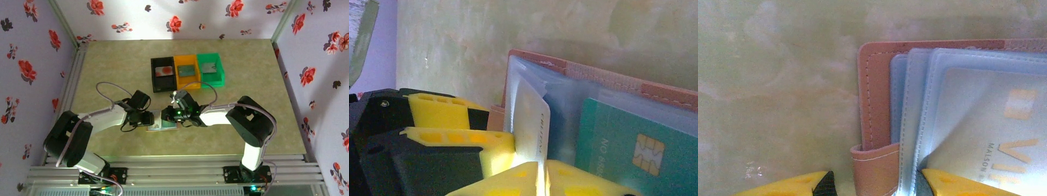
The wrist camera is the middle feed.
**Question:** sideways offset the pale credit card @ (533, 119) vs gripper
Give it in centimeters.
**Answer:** 0.4 cm left

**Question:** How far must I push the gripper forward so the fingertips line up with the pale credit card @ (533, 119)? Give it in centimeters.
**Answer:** 2.4 cm

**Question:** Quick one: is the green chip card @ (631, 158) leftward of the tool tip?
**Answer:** no

